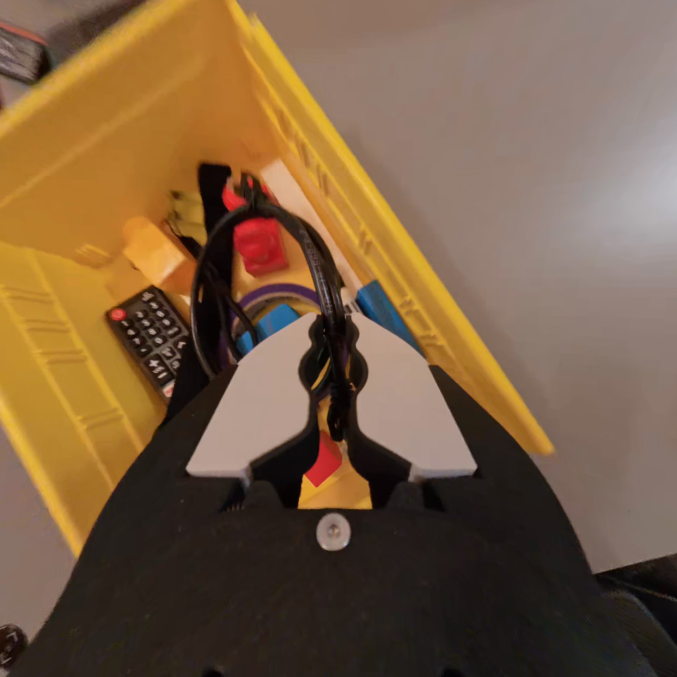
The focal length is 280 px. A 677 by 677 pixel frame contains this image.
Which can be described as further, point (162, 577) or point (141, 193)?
point (141, 193)

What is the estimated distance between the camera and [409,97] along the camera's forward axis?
0.235 metres

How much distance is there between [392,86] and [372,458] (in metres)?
0.293

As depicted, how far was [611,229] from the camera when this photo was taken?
222 millimetres

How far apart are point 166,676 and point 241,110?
262 millimetres

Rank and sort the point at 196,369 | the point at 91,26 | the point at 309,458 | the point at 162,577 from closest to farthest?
the point at 162,577 < the point at 309,458 < the point at 196,369 < the point at 91,26

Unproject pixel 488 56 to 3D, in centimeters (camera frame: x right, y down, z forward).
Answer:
(12.2, -23.0, 23.1)

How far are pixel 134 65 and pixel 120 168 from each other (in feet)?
0.202

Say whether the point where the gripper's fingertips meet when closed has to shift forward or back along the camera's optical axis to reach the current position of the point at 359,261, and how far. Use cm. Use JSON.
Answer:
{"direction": "forward", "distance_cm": 5.0}

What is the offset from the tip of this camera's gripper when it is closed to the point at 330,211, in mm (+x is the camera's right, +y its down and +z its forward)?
(-4, -75, 44)

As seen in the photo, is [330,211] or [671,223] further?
[671,223]

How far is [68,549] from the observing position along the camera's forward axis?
0.233 metres

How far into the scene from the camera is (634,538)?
21.3cm

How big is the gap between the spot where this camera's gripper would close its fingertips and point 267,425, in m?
0.079

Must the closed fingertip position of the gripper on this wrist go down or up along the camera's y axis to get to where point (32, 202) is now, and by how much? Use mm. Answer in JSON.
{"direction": "up", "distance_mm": 77}

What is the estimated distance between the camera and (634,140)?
8.76 inches

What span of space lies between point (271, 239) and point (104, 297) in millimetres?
152

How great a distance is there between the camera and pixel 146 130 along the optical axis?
0.180 meters

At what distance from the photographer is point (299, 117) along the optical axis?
0.494ft

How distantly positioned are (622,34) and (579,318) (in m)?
0.228

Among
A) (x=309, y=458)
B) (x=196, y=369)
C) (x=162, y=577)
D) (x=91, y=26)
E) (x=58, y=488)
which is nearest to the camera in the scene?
(x=162, y=577)

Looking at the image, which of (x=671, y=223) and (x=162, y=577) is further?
(x=671, y=223)

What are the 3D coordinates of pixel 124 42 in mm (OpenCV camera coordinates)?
(-107, -148, 142)

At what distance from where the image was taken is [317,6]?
0.242 meters

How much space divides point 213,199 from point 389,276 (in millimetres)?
148

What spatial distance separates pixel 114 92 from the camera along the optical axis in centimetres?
15.6

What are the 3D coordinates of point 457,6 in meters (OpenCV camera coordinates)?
(0.098, -0.274, 0.234)
